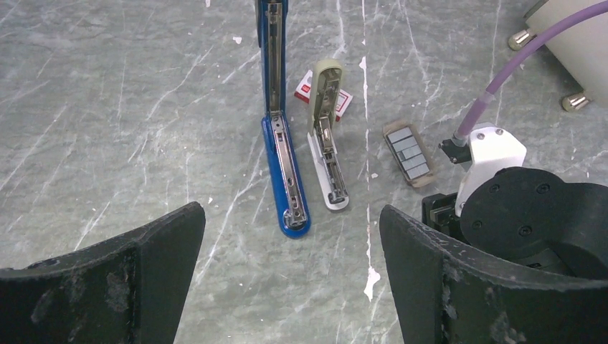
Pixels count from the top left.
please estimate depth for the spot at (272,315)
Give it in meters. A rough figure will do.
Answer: 0.34 meters
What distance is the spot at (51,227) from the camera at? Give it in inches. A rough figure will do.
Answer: 13 inches
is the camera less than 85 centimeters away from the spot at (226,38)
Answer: yep
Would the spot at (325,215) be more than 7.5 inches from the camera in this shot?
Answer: yep
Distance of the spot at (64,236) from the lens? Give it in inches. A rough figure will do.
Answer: 13 inches
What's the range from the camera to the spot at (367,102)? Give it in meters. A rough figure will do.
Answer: 0.43 meters
